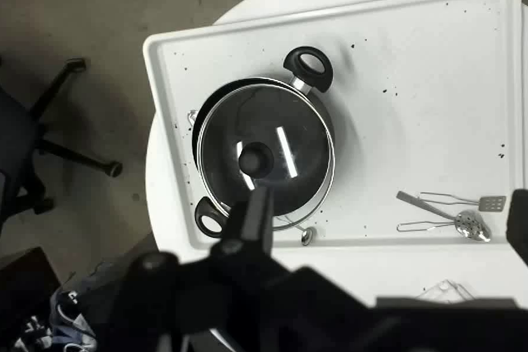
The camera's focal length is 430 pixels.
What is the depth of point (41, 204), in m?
2.064
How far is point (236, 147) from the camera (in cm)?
81.3
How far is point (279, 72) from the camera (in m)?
0.792
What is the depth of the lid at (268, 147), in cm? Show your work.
Actual size: about 23.7 cm
Edges: (201, 135), (328, 158)
Size in the image = sqrt((328 - 201)^2 + (158 - 135)^2) = 129 px
Distance = focal length * actual size / size in the image = 430 * 23.7 / 129 = 79.0 cm
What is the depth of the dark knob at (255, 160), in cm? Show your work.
Actual size: about 5.3 cm
Edges: (248, 175), (264, 144)
Size in the image = sqrt((264 - 248)^2 + (175 - 144)^2) = 35 px
Distance = focal length * actual size / size in the image = 430 * 5.3 / 35 = 65.1 cm
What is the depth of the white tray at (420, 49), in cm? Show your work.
Actual size: about 44.2 cm
Edges: (329, 8), (367, 245)
Size in the image = sqrt((367 - 329)^2 + (245 - 8)^2) = 240 px
Distance = focal length * actual size / size in the image = 430 * 44.2 / 240 = 79.2 cm
